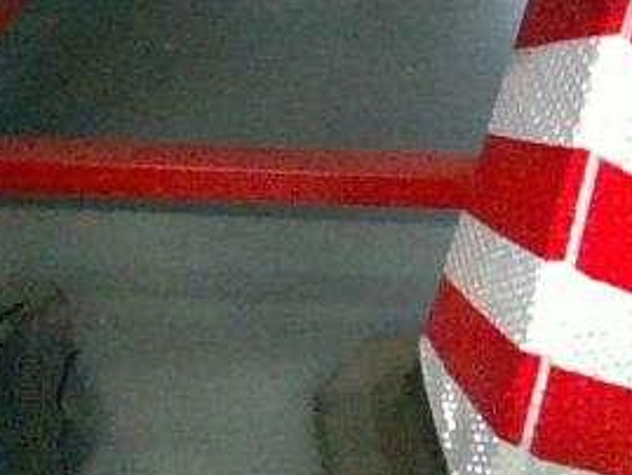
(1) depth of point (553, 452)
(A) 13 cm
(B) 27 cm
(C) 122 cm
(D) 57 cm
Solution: (D)
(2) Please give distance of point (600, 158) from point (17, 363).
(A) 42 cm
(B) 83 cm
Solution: (A)
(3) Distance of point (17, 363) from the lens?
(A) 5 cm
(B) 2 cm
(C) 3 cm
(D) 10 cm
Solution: (D)
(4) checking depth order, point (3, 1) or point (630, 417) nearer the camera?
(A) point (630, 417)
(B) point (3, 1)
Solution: (A)
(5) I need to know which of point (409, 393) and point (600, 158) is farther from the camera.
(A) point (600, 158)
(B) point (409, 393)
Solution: (B)
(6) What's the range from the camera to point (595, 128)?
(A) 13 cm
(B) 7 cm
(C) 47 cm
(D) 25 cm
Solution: (C)
